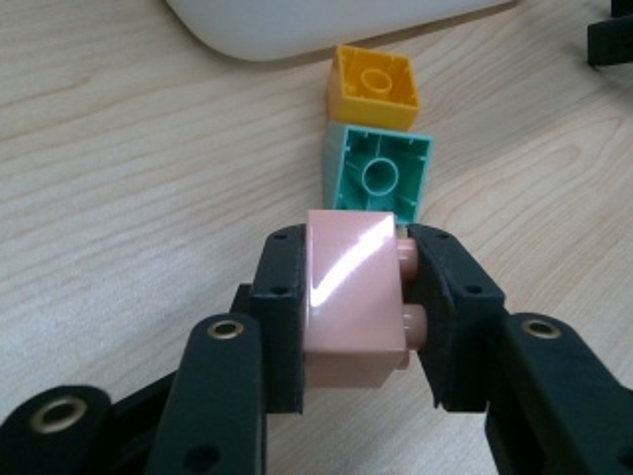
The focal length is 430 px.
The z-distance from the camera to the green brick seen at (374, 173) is 15.6 cm.
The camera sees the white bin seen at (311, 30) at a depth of 17.7 cm.
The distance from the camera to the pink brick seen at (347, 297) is 9.0 cm.
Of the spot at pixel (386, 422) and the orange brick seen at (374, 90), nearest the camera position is the spot at pixel (386, 422).
